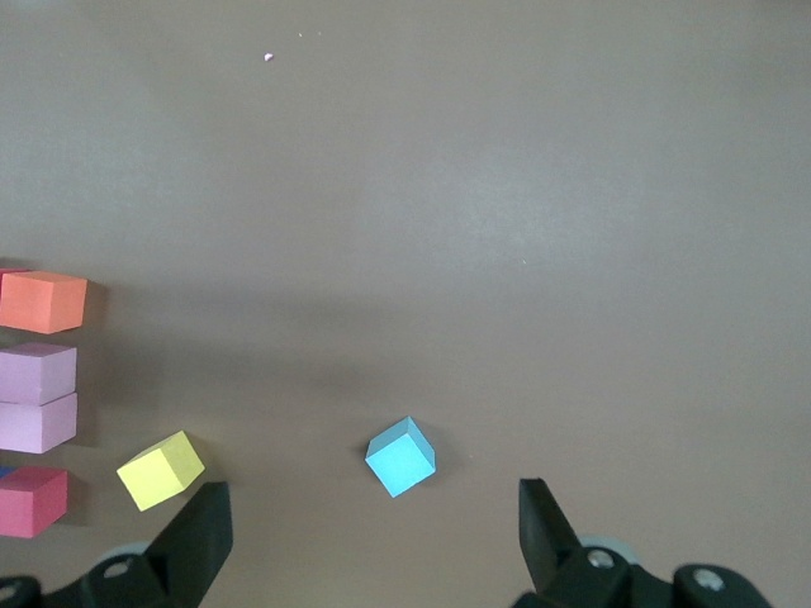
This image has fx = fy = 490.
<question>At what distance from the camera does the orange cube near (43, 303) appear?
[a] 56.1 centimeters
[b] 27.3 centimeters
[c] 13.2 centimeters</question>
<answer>a</answer>
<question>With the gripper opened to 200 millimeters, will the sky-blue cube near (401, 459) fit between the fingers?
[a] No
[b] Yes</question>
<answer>b</answer>
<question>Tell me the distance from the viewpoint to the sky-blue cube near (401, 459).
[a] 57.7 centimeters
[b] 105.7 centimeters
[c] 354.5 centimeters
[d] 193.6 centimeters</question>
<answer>a</answer>
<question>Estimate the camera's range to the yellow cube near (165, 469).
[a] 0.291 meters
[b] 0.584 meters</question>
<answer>b</answer>
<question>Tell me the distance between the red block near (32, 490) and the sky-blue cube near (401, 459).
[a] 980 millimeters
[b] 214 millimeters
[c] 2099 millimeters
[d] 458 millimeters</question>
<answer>d</answer>
